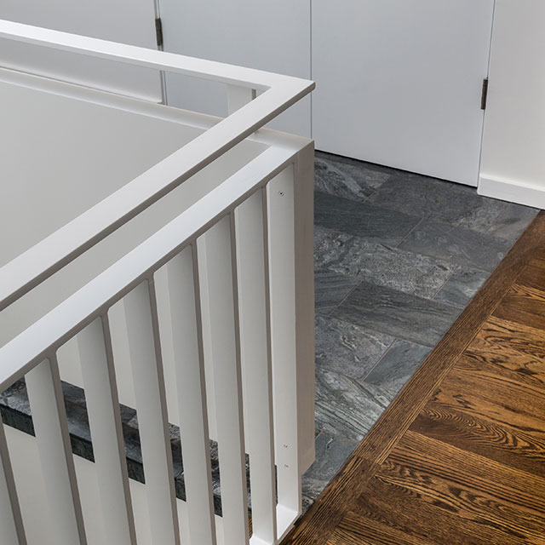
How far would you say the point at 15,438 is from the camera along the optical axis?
1.85m

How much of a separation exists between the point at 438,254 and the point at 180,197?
115cm

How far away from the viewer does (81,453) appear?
1.73 meters

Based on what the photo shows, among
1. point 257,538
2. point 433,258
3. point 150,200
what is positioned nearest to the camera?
point 150,200

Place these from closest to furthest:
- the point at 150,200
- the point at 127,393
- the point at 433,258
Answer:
1. the point at 150,200
2. the point at 127,393
3. the point at 433,258

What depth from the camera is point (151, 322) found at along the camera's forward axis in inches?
40.1

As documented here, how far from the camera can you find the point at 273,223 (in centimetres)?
128

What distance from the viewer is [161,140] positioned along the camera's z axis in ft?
4.52

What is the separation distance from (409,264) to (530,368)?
51 centimetres

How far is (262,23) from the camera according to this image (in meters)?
2.87

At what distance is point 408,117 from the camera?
2.74 metres

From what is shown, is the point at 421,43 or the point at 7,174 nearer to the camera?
the point at 7,174

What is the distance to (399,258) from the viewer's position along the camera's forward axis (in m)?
2.40

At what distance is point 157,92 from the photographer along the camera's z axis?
128 inches

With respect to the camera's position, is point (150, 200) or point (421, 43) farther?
point (421, 43)

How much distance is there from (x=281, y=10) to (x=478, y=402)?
153 centimetres

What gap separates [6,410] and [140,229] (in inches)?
22.5

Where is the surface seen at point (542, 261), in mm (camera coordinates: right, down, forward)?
(735, -29, 2338)

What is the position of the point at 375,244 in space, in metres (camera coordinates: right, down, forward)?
(0.30, -0.08, 2.46)

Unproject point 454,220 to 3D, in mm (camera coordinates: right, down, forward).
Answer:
(540, -153, 2547)

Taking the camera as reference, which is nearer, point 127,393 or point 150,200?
point 150,200

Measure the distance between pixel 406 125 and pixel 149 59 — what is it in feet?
5.24

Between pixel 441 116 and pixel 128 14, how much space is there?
1.25m
